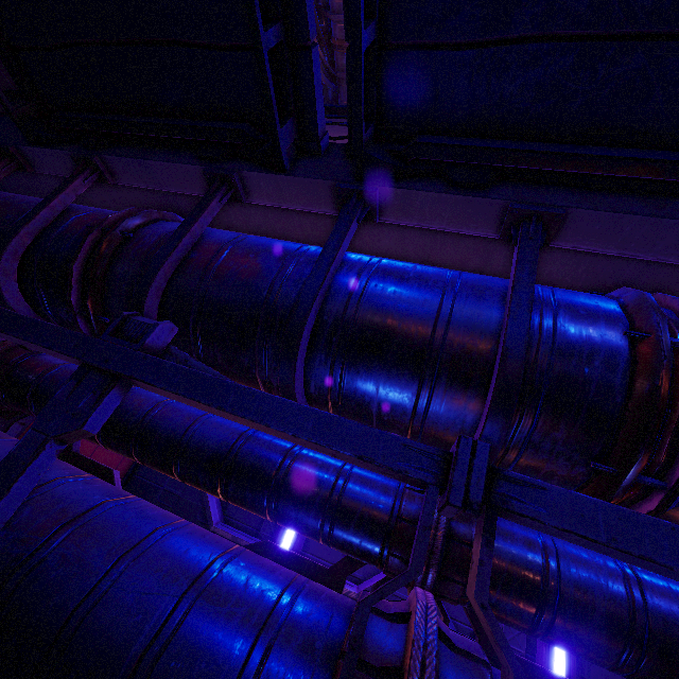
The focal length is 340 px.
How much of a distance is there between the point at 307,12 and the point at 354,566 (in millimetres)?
4785

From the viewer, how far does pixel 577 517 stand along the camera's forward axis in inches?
63.1

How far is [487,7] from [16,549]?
4.63 m

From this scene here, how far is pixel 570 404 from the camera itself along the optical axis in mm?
2270

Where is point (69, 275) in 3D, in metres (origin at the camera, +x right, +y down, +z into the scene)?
(-2.76, -0.66, 3.47)

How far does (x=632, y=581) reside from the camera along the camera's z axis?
2.25 m

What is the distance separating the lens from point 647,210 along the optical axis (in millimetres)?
2516

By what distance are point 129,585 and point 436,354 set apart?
7.84 ft

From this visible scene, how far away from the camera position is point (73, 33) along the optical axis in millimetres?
3484

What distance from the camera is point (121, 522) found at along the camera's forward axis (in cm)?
232

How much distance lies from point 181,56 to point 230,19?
0.70 metres

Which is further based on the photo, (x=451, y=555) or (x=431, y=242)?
(x=431, y=242)

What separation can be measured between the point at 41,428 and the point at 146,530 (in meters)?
0.95

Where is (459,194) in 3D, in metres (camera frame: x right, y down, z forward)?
(1.01, -1.22, 2.86)

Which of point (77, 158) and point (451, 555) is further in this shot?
point (77, 158)

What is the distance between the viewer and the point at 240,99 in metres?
3.35

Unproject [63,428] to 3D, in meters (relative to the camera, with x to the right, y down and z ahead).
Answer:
(-1.77, 0.57, 2.17)

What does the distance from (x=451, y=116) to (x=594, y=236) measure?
59.9 inches

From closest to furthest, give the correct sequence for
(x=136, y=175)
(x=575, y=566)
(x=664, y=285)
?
(x=575, y=566), (x=664, y=285), (x=136, y=175)

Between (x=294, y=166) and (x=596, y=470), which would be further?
(x=294, y=166)

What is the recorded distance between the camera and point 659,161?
7.81ft

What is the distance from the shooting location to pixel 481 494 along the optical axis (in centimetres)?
162

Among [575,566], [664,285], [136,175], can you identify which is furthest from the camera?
[136,175]
